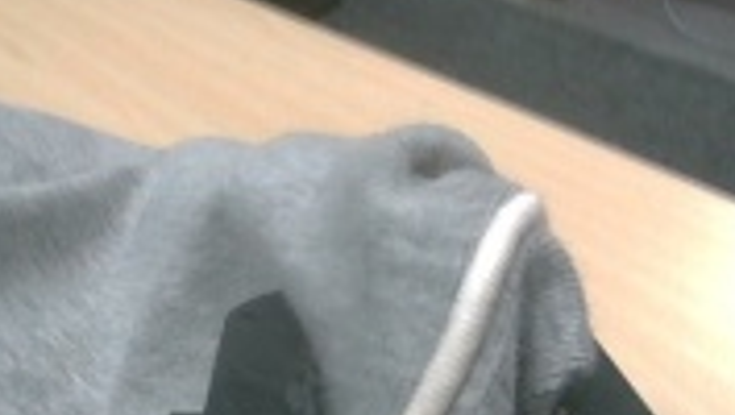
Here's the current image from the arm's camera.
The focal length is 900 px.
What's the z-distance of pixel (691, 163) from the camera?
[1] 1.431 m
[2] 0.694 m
1
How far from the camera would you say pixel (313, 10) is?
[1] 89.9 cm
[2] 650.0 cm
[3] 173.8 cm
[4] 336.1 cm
3
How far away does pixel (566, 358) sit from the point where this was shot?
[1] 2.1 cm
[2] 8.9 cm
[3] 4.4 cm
2
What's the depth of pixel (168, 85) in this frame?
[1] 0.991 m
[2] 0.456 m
2
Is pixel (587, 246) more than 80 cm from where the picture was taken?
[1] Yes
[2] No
2
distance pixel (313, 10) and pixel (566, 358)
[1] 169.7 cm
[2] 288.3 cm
1
